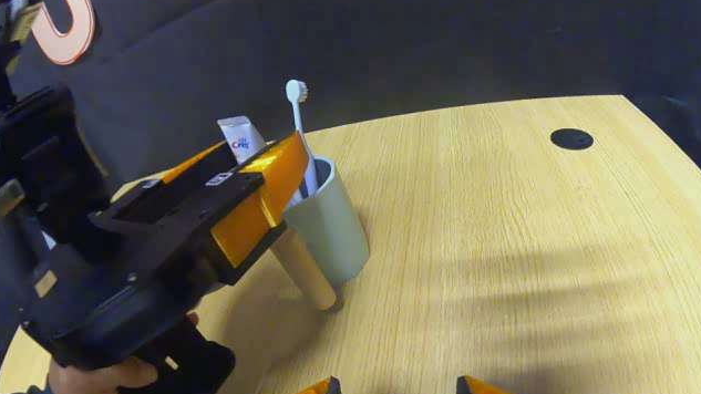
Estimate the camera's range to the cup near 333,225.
It's roughly 10.7 in from the lens.
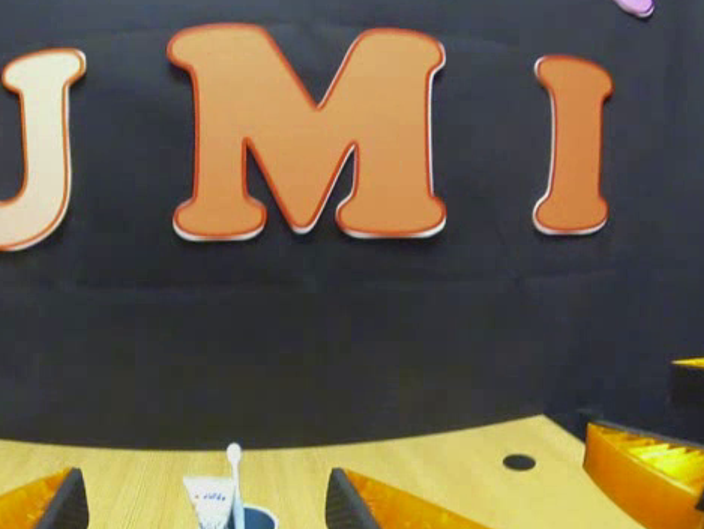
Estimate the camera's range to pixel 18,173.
It's roughly 14.2 in from the lens.
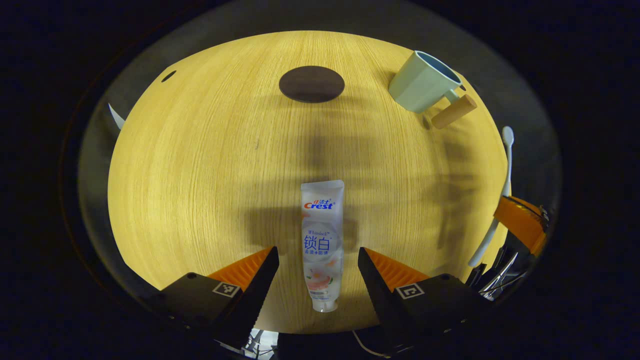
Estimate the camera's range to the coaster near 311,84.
It's roughly 8.2 in from the lens.
